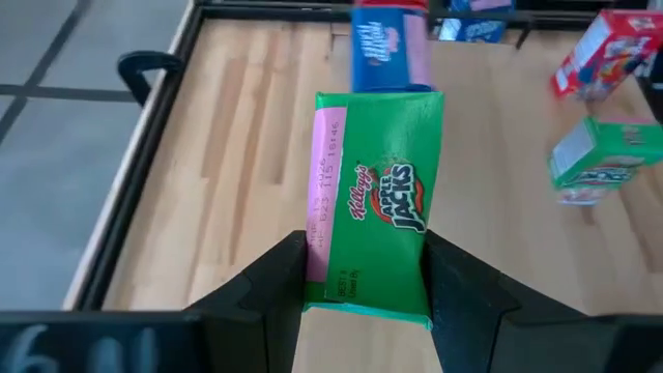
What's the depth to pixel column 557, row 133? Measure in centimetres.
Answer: roughly 48.5 cm
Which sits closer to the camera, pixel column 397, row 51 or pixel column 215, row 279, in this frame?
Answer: pixel column 397, row 51
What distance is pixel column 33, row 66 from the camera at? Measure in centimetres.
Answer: roughly 175.6 cm
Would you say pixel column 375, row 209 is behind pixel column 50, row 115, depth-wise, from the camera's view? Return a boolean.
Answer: false
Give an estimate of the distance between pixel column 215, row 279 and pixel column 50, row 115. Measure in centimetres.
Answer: roughly 178.6 cm
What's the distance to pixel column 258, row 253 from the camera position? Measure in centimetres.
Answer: roughly 40.4 cm
